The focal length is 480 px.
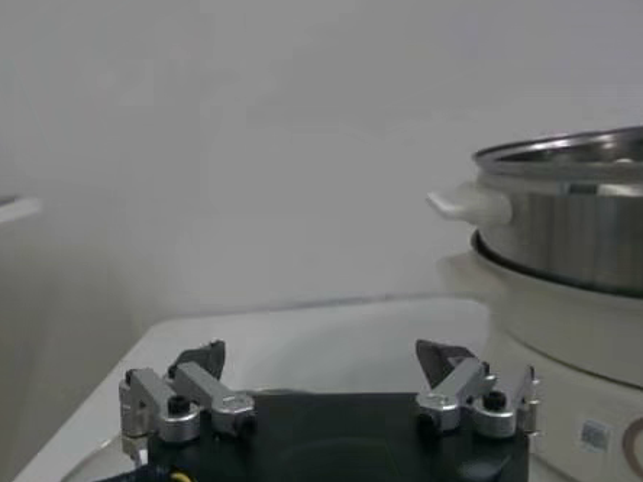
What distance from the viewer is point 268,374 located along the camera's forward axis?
1.715ft

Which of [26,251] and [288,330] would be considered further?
[26,251]

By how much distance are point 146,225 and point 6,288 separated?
0.267 meters

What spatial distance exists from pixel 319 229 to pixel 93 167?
347mm

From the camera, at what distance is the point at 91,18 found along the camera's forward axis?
0.640 m

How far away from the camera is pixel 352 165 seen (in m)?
0.666

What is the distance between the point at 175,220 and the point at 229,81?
215 millimetres

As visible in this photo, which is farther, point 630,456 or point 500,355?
point 500,355

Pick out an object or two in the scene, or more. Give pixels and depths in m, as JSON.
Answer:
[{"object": "steamer", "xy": [640, 226], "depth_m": 0.257}]

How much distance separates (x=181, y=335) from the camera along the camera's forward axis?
651 millimetres

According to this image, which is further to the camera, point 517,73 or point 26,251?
point 26,251

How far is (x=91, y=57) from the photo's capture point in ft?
2.139

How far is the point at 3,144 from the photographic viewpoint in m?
0.685

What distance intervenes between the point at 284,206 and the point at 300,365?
0.792ft

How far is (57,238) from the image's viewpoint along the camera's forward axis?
28.06 inches

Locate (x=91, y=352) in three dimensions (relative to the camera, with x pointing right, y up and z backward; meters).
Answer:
(-0.373, -0.181, -0.753)

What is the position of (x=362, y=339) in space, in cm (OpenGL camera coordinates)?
(5.0, -12.0, -58.7)

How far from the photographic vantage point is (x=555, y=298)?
0.305 metres
